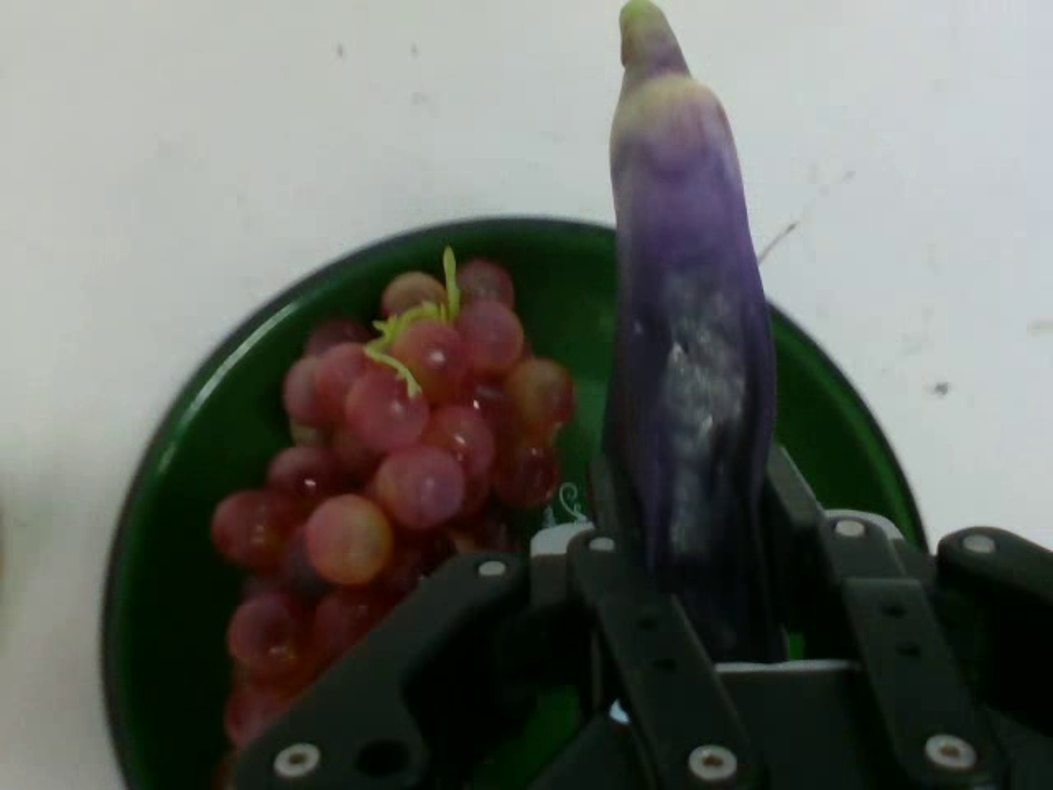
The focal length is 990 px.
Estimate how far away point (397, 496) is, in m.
0.23
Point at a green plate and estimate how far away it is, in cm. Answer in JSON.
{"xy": [170, 591], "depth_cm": 27.1}
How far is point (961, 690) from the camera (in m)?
0.10
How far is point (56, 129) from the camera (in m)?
0.33
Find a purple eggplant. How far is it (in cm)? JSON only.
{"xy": [693, 382], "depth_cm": 16.7}
